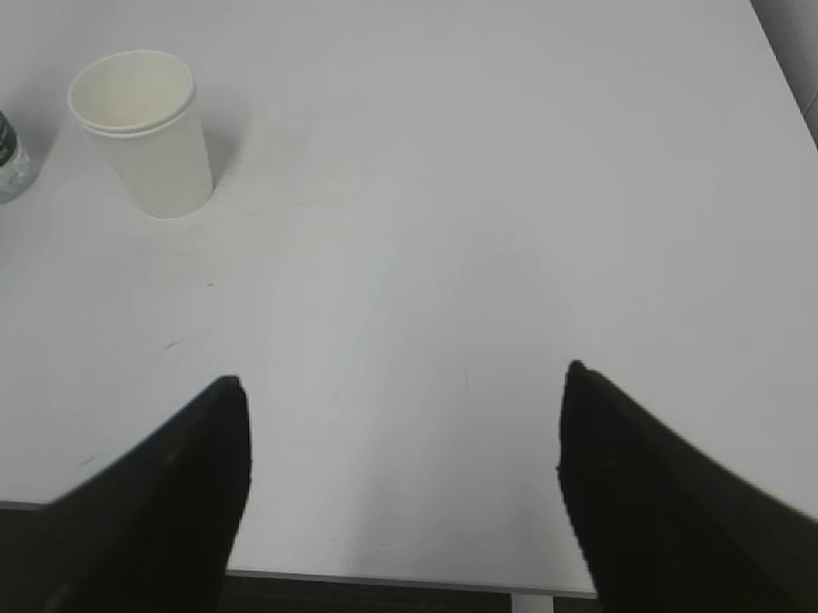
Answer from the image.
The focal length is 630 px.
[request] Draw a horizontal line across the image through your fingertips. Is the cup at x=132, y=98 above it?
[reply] yes
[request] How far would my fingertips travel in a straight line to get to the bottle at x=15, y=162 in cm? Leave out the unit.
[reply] 41.6
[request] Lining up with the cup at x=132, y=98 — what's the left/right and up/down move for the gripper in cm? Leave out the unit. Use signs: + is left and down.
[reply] 16.5, -1.5
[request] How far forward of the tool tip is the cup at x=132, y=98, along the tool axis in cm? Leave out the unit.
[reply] 31.2
